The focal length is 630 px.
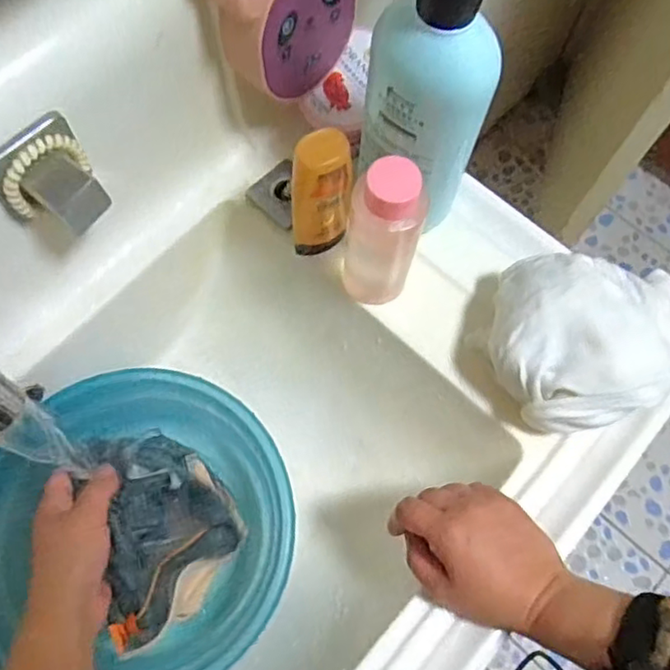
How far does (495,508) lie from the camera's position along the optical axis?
43.3 centimetres

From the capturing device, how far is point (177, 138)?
52.0 cm

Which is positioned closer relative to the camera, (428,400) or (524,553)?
(524,553)

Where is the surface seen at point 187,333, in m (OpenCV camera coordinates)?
(-0.146, -0.001, 0.623)

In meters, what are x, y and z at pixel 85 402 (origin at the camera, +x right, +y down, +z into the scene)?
(-0.216, 0.058, 0.546)

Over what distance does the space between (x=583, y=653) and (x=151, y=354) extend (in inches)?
17.57

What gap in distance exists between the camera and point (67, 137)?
1.381ft

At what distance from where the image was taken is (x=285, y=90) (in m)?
0.486

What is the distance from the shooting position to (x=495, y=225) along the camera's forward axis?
0.538 metres

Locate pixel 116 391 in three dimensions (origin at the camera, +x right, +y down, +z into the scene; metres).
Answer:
(-0.189, 0.049, 0.547)

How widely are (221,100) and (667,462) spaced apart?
115.3cm

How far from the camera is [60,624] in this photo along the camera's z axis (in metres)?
0.381

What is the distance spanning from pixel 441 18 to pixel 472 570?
334mm

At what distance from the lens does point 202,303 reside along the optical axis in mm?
611

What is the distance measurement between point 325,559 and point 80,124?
0.407m

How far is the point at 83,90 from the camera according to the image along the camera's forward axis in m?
0.462

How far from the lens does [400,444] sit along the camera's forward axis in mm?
562

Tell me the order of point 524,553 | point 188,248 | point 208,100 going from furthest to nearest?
point 188,248 → point 208,100 → point 524,553

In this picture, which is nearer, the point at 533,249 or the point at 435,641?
the point at 435,641

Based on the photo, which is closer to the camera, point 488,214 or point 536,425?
point 536,425

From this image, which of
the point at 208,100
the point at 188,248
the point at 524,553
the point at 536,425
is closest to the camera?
the point at 524,553

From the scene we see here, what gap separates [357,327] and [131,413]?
219mm

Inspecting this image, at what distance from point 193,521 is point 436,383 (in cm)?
22.1
